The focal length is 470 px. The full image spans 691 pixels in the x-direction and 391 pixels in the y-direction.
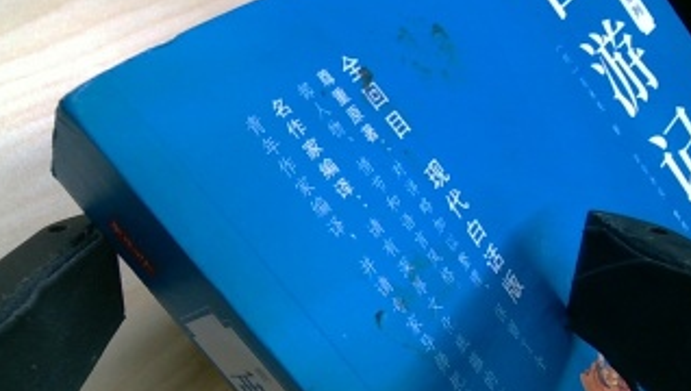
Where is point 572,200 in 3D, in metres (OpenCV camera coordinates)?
(0.045, 0.001, 0.098)

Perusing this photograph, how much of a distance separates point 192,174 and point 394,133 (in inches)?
1.59

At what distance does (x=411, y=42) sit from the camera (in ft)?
0.332

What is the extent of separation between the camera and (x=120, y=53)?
0.172m

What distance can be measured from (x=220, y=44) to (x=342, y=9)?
28 millimetres

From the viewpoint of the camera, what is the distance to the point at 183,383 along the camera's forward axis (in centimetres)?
14.4

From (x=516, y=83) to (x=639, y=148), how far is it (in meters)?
0.035

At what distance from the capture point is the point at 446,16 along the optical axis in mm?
95

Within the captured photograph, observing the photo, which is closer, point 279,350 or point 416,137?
point 279,350

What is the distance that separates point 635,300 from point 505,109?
4.0 cm

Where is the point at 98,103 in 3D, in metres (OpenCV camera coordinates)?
(-0.033, -0.013, 0.061)

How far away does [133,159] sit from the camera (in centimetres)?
6.8

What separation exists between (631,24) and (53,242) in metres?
0.139

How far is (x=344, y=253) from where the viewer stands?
0.270ft

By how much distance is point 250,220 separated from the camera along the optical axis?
2.99 inches

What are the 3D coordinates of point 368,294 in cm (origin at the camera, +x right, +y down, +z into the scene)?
(0.4, 1.7, 8.3)

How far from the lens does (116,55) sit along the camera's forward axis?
0.171 metres

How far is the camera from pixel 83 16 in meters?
0.169

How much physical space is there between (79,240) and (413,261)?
58 millimetres

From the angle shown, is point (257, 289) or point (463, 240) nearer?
point (257, 289)
